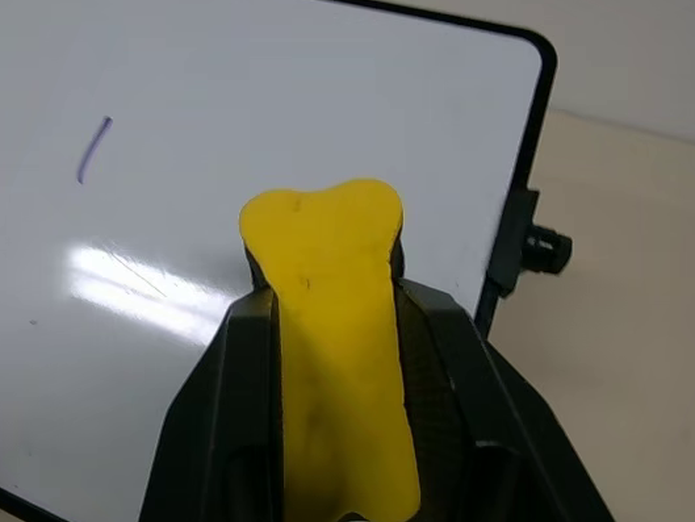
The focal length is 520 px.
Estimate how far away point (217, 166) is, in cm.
16.9
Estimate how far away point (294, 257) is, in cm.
10.5
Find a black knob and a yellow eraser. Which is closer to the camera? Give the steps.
Black knob: at (544, 253), depth ~ 15.2 cm
Yellow eraser: at (325, 337), depth ~ 9.3 cm
Depths: 9.3 < 15.2
Answer: yellow eraser
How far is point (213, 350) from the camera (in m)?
0.079
